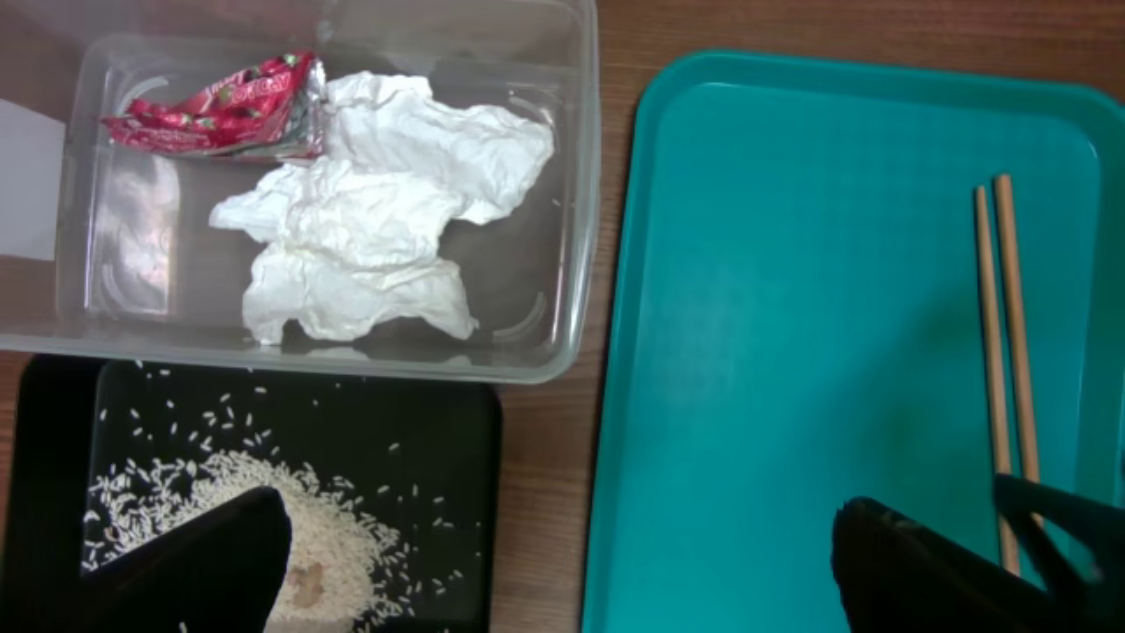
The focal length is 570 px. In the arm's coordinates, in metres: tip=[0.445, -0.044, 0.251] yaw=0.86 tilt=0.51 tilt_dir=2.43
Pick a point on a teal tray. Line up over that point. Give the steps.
Teal tray: at (795, 378)
Where the gripper would land: (560, 395)
Offset right in the image ≈ 0.143 m
Offset up in the image ≈ 0.011 m
Image right, in the arm's axes = (cos(yaw), sin(yaw)) = (cos(0.86), sin(0.86)) = (0.652, 0.758)
Image up, in the arm's axes = (-sin(yaw), cos(yaw)) = (-0.758, 0.652)
Move = offset right · image right + offset up · image up = 0.143 · (0.652, 0.758) + 0.011 · (-0.758, 0.652) = (0.085, 0.116) m
New position = tip + move = (0.445, -0.044) + (0.085, 0.116) = (0.530, 0.072) m
Length of the move = √(0.085² + 0.116²) = 0.144 m
Already lined up (within 0.02 m)? 0.144 ≥ 0.02, so no
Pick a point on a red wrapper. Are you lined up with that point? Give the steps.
Red wrapper: at (248, 120)
Where the gripper would land: (560, 395)
Offset right in the image ≈ -0.177 m
Offset up in the image ≈ 0.154 m
Image right, in the arm's axes = (cos(yaw), sin(yaw)) = (cos(0.86), sin(0.86)) = (0.652, 0.758)
Image up, in the arm's axes = (-sin(yaw), cos(yaw)) = (-0.758, 0.652)
Move = offset right · image right + offset up · image up = -0.177 · (0.652, 0.758) + 0.154 · (-0.758, 0.652) = (-0.232, -0.034) m
New position = tip + move = (0.445, -0.044) + (-0.232, -0.034) = (0.213, -0.078) m
Length of the move = √((-0.232)² + (-0.034)²) = 0.234 m
Lined up (within 0.02 m)? 0.234 ≥ 0.02, so no
